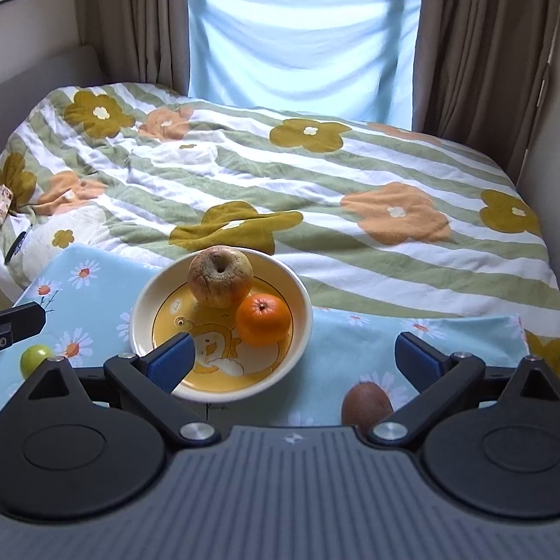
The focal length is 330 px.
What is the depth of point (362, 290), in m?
0.64
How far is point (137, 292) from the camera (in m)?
0.39
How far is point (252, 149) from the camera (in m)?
1.01
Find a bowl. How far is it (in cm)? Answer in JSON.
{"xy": [230, 370], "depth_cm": 31.9}
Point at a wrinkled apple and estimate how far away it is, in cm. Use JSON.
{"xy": [220, 274], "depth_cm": 33.8}
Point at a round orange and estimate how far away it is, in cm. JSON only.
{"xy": [262, 320], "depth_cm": 31.9}
